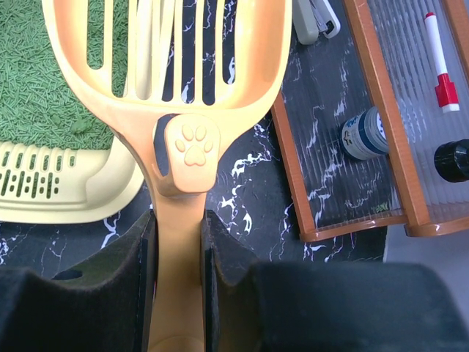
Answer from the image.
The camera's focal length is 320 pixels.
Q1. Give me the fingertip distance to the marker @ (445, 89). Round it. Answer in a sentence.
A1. The distance from the fingertips to the marker @ (445, 89) is 34 centimeters.

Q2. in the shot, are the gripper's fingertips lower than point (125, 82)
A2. Yes.

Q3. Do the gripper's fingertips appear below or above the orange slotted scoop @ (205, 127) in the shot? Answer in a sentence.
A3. In the shot, the gripper's fingertips are below the orange slotted scoop @ (205, 127).

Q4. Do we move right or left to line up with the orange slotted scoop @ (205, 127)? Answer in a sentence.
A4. To grasp the orange slotted scoop @ (205, 127), the jaws have to slide right.

